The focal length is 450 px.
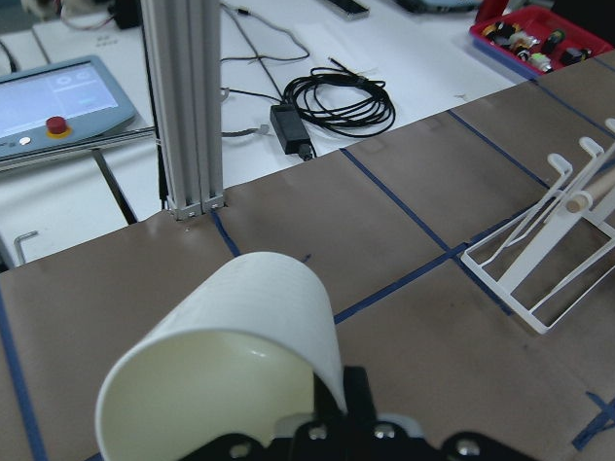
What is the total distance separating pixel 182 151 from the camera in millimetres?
489

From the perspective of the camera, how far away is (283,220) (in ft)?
1.96

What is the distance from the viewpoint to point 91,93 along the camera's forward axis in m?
0.79

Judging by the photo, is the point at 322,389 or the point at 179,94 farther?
the point at 179,94

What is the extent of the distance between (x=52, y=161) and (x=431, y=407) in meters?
0.66

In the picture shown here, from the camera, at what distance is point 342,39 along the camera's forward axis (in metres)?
1.07

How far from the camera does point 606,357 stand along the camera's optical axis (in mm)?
519

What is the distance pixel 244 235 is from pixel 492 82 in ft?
2.53

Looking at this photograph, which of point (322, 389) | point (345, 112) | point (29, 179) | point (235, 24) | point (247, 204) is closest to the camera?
point (322, 389)

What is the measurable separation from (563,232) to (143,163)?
0.61 metres

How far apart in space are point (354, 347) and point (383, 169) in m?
0.30

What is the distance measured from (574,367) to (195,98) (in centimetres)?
50.5

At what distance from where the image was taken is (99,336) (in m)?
0.47

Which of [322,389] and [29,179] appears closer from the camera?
[322,389]

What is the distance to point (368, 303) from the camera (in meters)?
0.53

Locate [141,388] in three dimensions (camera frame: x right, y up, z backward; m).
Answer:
(-0.058, -0.055, -0.157)

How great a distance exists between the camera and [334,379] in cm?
13.7

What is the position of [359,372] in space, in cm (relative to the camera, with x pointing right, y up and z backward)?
(1.8, -4.8, -15.3)

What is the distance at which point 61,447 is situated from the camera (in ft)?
1.30

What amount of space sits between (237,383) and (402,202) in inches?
19.23

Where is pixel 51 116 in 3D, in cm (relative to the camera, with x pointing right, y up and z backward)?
(-41.8, 18.7, -73.9)

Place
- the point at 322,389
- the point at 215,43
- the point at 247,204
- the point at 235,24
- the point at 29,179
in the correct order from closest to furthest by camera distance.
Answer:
the point at 322,389 → the point at 215,43 → the point at 247,204 → the point at 29,179 → the point at 235,24

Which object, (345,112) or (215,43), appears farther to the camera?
(345,112)
